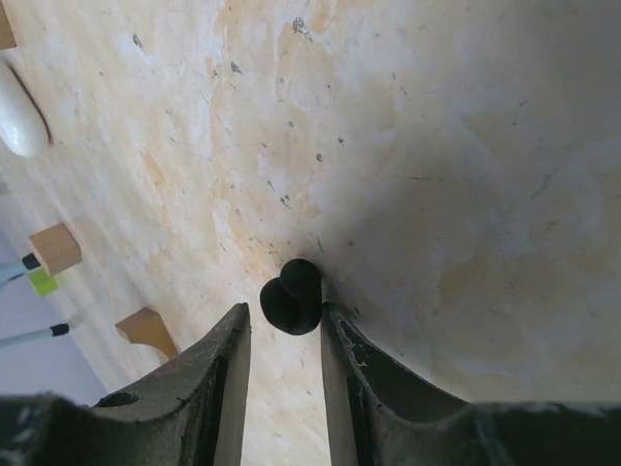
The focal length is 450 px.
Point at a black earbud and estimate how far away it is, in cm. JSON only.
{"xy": [290, 297], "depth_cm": 14.6}
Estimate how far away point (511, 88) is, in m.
0.077
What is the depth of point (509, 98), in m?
0.078
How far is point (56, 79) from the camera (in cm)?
23.9
